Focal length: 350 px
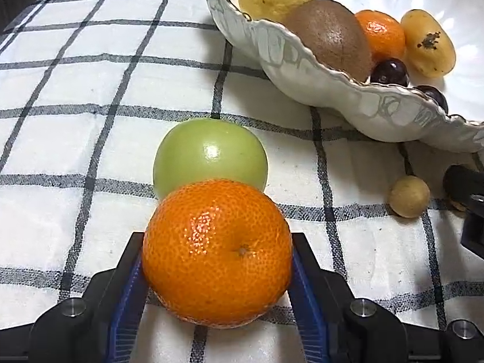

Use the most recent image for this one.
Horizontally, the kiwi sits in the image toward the right.
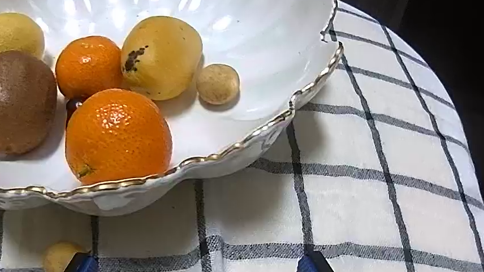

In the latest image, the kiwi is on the left.
